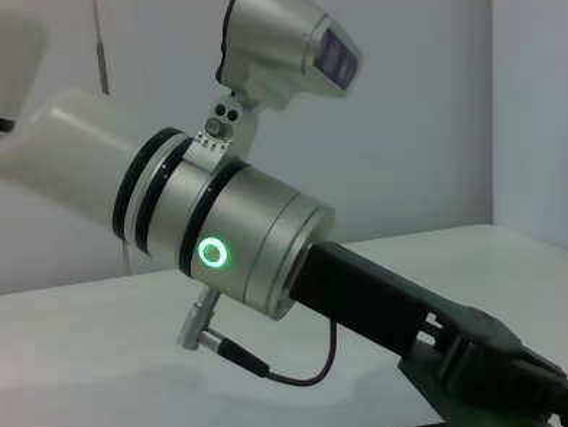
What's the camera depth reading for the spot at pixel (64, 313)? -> Depth: 67.9 centimetres.
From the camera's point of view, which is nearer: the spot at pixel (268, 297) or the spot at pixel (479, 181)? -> The spot at pixel (268, 297) is in front.
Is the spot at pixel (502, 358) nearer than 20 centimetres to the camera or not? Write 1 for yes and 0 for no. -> 0
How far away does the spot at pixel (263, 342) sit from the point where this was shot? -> It's roughly 60.8 centimetres from the lens.
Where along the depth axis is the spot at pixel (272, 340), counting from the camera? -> 60.7 centimetres, roughly.
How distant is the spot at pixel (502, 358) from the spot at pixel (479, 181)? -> Estimated: 55.6 centimetres.
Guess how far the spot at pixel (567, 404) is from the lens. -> 35.6 centimetres from the camera.
